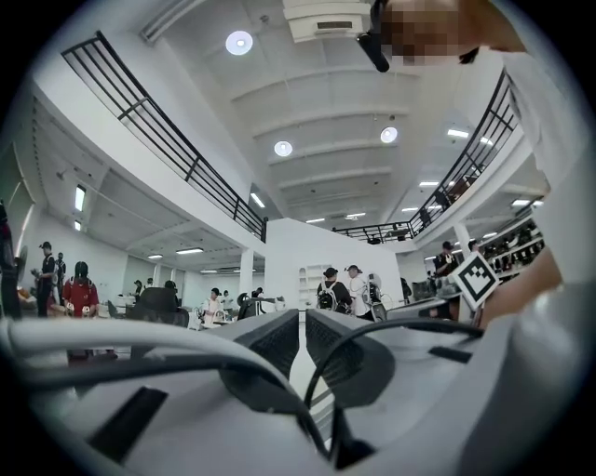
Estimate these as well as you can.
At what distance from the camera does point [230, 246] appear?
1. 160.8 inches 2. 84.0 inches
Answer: 1. 160.8 inches
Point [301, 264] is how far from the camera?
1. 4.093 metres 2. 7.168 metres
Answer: 1. 4.093 metres
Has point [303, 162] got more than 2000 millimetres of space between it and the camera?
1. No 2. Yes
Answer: 2. Yes
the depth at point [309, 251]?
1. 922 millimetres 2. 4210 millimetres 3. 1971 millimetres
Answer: 2. 4210 millimetres
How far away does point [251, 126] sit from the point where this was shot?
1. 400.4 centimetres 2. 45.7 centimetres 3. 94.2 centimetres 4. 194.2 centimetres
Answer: 1. 400.4 centimetres
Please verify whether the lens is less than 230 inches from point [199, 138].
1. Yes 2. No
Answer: 1. Yes
